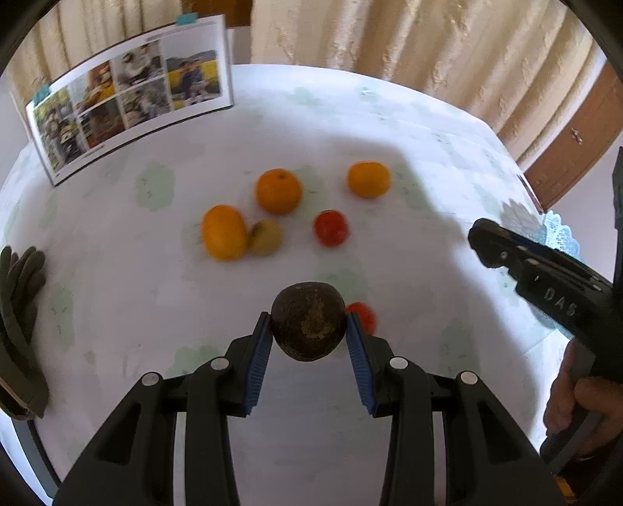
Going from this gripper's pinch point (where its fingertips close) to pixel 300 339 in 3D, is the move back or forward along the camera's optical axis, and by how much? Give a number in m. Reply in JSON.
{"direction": "back", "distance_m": 0.027}

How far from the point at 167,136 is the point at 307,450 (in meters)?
0.351

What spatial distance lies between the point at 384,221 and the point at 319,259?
0.078m

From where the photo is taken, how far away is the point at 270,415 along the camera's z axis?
136mm

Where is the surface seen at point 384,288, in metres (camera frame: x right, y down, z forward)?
(0.062, 0.026, 0.189)

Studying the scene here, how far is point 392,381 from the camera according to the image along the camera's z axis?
6.8 centimetres

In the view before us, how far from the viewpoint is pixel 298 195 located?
7.48 inches

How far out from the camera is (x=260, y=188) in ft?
0.602

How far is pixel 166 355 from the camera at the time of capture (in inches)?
5.53

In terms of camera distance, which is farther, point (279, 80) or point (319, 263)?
point (279, 80)

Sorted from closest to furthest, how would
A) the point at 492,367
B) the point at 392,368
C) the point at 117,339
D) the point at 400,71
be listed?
1. the point at 392,368
2. the point at 117,339
3. the point at 492,367
4. the point at 400,71

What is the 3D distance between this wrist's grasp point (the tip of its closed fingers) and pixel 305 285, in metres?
0.025

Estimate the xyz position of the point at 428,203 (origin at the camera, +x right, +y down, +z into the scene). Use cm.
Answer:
(13.3, -6.0, 24.0)

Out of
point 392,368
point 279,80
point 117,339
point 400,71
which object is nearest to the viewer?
point 392,368

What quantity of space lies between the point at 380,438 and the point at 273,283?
149 mm

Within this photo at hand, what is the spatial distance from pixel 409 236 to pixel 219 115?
271 millimetres

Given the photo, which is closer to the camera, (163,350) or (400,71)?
(163,350)

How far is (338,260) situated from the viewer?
19.4 centimetres

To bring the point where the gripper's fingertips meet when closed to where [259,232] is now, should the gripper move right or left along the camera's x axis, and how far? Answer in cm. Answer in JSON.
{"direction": "left", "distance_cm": 3.6}

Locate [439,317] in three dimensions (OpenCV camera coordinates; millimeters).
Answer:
(115, 54, 185)

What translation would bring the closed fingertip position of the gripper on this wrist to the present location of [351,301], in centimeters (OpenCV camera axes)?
(3.3, 0.0, 5.0)

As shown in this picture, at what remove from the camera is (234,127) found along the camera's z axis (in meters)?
0.247

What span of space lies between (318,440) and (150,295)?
166 millimetres

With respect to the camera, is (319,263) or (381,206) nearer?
(319,263)

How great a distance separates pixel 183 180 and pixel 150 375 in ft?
0.648

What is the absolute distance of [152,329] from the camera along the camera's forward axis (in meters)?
0.146

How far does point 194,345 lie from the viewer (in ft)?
0.486
